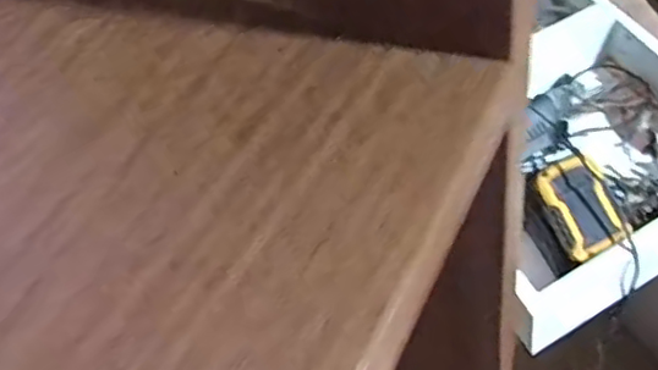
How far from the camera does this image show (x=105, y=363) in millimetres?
173

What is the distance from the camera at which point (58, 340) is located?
178 millimetres

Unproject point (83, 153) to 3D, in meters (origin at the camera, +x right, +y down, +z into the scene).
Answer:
(-0.063, -0.009, 0.211)

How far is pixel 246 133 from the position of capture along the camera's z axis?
20.6 centimetres

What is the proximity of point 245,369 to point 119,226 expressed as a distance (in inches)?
2.10

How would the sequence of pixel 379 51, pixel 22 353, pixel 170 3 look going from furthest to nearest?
pixel 170 3 → pixel 379 51 → pixel 22 353

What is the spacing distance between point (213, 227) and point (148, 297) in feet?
0.07

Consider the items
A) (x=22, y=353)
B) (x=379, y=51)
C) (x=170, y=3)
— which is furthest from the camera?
(x=170, y=3)

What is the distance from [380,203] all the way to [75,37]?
11.5cm

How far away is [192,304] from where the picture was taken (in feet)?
0.58

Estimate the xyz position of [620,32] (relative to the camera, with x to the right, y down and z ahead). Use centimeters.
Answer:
(41.4, -21.8, 98.1)

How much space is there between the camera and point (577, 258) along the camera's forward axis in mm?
791

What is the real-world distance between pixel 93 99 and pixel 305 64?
5.9 cm

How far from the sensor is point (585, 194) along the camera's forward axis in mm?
802

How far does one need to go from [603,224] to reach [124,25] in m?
0.68

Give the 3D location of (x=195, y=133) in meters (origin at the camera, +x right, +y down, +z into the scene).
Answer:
(-0.034, -0.014, 0.209)

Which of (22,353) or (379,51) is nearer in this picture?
(22,353)

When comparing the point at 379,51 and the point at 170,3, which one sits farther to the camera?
the point at 170,3

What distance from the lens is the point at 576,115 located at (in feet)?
3.24

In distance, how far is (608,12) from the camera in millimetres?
1010

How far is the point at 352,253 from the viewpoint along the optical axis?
17.7cm

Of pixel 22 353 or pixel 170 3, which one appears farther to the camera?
pixel 170 3
